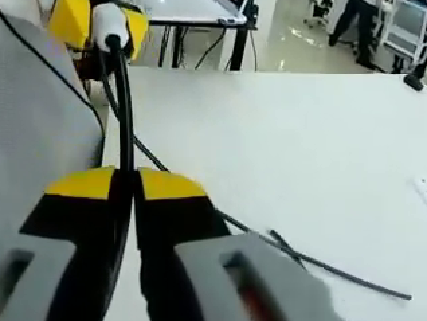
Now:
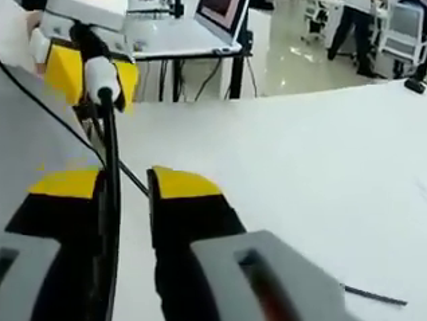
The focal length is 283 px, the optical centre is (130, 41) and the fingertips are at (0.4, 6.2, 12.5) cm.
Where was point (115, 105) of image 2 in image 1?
[123, 52]
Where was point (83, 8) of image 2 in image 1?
out of view
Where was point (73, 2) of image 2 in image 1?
out of view
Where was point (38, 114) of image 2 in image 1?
[39, 68]
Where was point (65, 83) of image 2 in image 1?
[71, 29]
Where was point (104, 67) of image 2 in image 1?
[113, 13]
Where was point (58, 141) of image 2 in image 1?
[58, 97]
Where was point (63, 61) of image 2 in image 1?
[71, 6]
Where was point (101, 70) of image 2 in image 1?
[110, 16]
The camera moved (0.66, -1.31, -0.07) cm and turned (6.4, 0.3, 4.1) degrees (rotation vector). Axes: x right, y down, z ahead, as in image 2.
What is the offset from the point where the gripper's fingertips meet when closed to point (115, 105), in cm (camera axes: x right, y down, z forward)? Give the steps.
Same point in image 1: (123, 52)
Lens distortion: too large to triangulate
Estimated depth ≈ 17.0 cm
Right of the camera = (x - centre x) * depth / focal length = (115 - 130) * 17.0 / 283 = -0.9 cm
Down from the camera = (y - centre y) * depth / focal length = (105 - 41) * 17.0 / 283 = 3.8 cm
From the fingertips = (right, down, depth) - fingertips = (-0.9, 3.8, 17.0) - (0.4, 6.2, 12.5) = (-1.3, -2.4, 4.5) cm
Would the fingertips close on that exact spot? no
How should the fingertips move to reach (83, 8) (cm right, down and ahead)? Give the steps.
Same point in image 1: out of view, so can't triangulate
Estimated depth ≈ 25.8 cm
Right of the camera = (x - centre x) * depth / focal length = (83 - 130) * 25.8 / 283 = -4.3 cm
Down from the camera = (y - centre y) * depth / focal length = (8 - 41) * 25.8 / 283 = -3.0 cm
From the fingertips = (right, down, depth) - fingertips = (-4.3, -3.0, 25.8) - (0.4, 6.2, 12.5) = (-4.7, -9.2, 13.3) cm
Would the fingertips close on that exact spot? no
